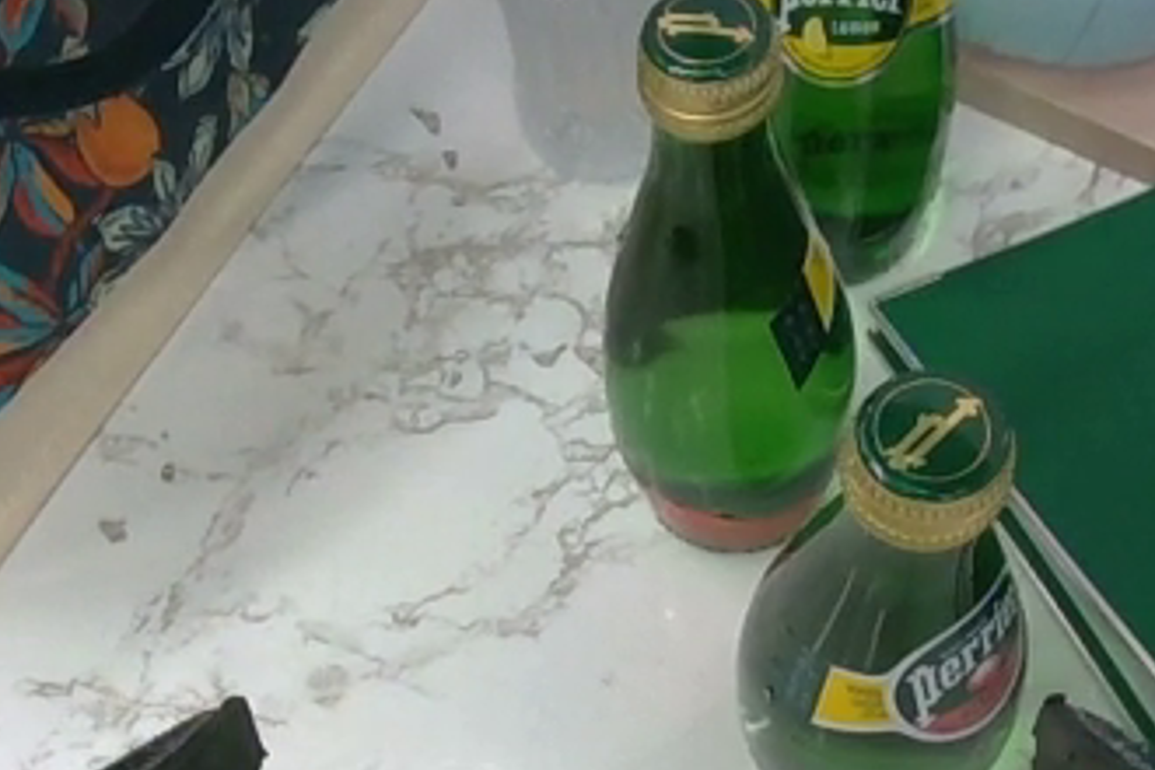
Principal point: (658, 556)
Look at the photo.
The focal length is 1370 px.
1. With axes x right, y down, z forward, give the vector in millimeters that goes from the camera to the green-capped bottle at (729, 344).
[16, -49, 317]
